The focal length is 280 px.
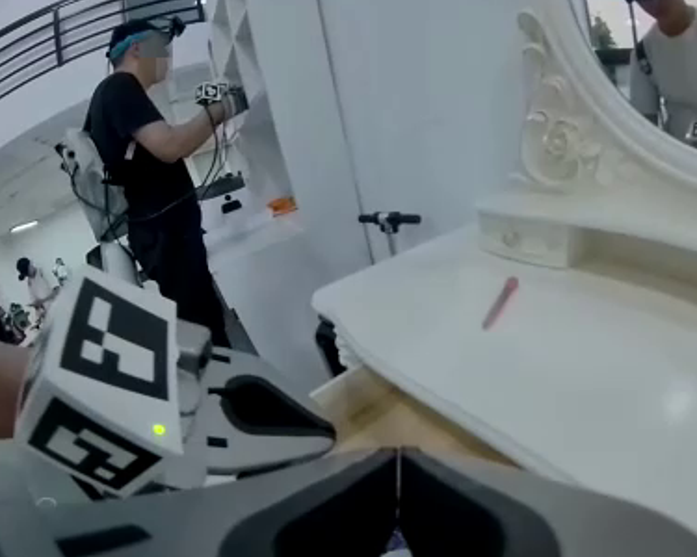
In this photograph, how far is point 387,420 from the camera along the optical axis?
37.4 cm

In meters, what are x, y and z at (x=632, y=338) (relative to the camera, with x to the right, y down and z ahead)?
(0.299, 0.059, 0.202)

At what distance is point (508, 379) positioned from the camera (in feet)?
0.719

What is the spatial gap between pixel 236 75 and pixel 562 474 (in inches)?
66.85

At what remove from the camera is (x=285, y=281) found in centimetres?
108.3

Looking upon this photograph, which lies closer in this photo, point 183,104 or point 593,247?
point 593,247

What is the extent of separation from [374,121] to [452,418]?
35.69 inches

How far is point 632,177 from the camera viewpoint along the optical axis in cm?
28.6

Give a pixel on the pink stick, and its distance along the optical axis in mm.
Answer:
[500, 305], 323 mm

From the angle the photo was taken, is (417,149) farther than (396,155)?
No

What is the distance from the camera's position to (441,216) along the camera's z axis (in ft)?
2.449

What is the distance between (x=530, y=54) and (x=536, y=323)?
0.455 metres

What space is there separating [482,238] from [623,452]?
41.8cm

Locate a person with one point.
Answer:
(158,181)

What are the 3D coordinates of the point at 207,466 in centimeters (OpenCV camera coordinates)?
(-8.0, 9.8, 12.8)

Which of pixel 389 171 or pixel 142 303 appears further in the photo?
pixel 389 171

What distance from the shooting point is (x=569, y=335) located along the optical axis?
0.242m

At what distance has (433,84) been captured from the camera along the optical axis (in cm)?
60.5

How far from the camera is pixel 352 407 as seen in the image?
0.396m
